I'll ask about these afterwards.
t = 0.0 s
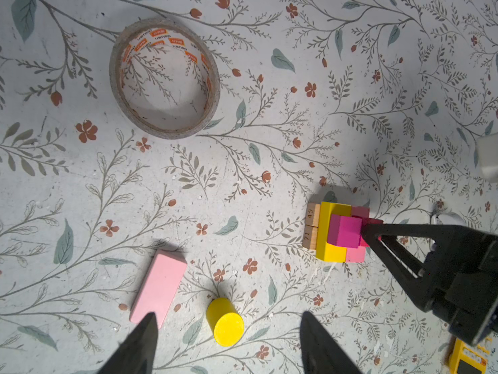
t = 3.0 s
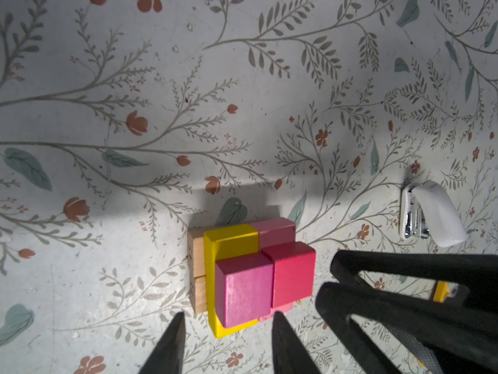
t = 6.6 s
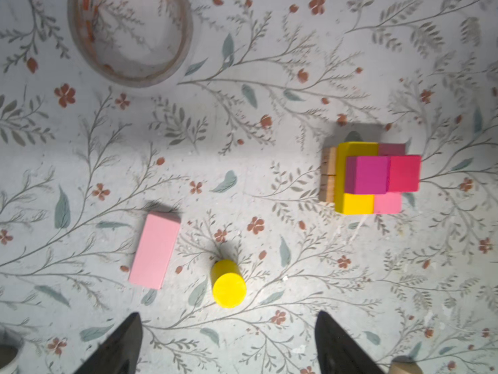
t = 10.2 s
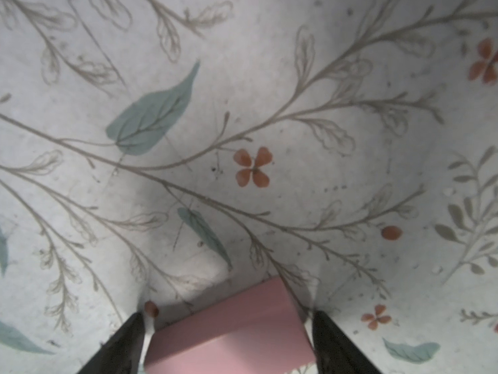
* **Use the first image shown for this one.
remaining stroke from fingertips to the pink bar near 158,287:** 9 cm.
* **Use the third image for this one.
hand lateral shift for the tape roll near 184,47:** 3 cm to the left.
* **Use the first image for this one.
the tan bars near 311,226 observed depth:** 26 cm.
